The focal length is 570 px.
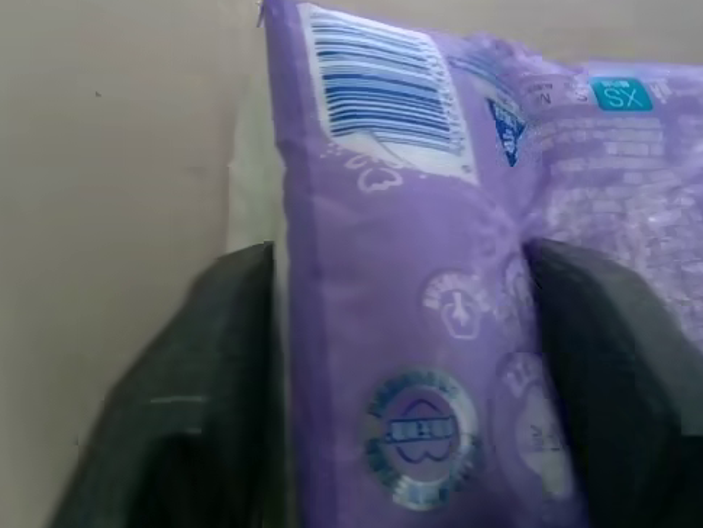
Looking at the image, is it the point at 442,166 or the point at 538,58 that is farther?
the point at 538,58

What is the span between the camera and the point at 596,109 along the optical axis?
11.8 centimetres

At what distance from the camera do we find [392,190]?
0.272 feet

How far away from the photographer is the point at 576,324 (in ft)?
0.251

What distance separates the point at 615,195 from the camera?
0.109 meters

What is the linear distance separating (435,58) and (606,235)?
0.152 ft

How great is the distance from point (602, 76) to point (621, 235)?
0.041m

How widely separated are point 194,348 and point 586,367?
4.9 centimetres

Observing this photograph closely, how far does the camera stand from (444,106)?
0.099 meters

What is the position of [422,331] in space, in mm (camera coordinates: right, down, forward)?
(9, 9, 74)

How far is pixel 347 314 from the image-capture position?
73mm

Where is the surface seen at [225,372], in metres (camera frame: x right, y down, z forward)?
(-0.014, 0.012, 0.066)

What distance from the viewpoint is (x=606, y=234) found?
0.105 meters

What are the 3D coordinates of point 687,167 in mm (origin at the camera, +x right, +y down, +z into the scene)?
(69, -20, 114)

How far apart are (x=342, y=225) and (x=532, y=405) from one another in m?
0.036

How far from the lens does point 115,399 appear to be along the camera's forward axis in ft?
0.217

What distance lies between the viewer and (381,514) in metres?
0.068

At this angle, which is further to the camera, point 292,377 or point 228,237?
point 228,237

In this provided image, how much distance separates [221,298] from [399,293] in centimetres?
2.4

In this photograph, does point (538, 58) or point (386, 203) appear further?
point (538, 58)

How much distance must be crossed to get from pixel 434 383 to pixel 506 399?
0.012 m
